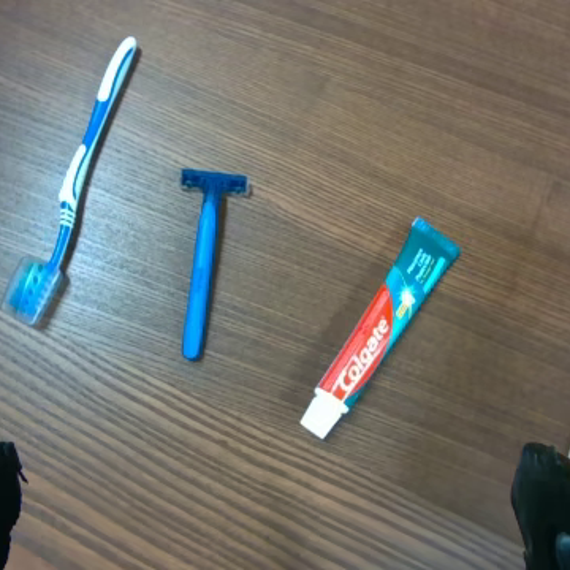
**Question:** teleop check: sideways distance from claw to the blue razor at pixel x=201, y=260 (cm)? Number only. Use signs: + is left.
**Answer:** 3.9

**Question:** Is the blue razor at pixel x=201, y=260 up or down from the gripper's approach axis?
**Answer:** down

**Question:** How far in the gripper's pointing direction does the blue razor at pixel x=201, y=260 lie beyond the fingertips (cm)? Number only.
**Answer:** 20.4

